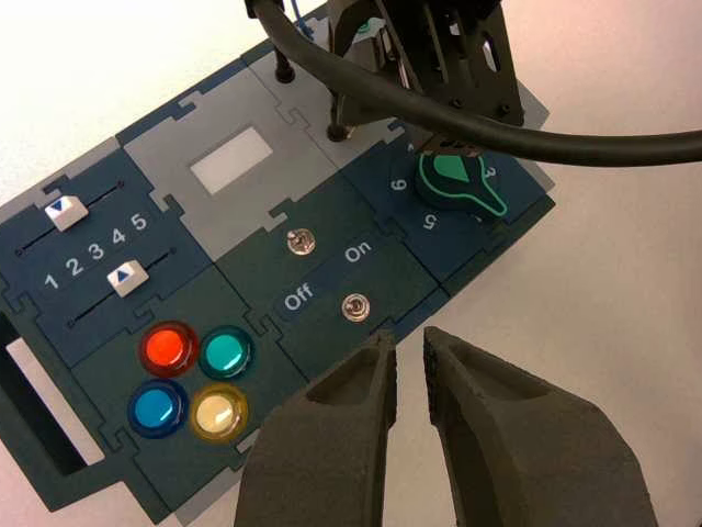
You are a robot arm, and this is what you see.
> Estimate, in the real 3D scene, the distance from the surface at (338, 286) to the surface at (82, 85). (Unit: inches)
The distance is about 11.7 inches.
> Is the surface at (226, 480) nearer the camera than the surface at (82, 85), or is it the reverse?
Going with the surface at (226, 480).
> From this vantage point, how far off is the surface at (338, 286)? (Unit: inches)
Looks like 11.5 inches.
> Estimate depth: the surface at (563, 190). (Unit: inches)
Maybe 16.0 inches.
> Next: the surface at (228, 255) or the surface at (472, 82), which is closer to the camera?
Pretty sure it's the surface at (472, 82).
> So how far away from us is the surface at (392, 64) in this picture? (Unit: inches)
Close to 8.3 inches.
> Quick check: how far is the surface at (226, 480) from the surface at (392, 64)? (Unit: inches)
About 9.1 inches.
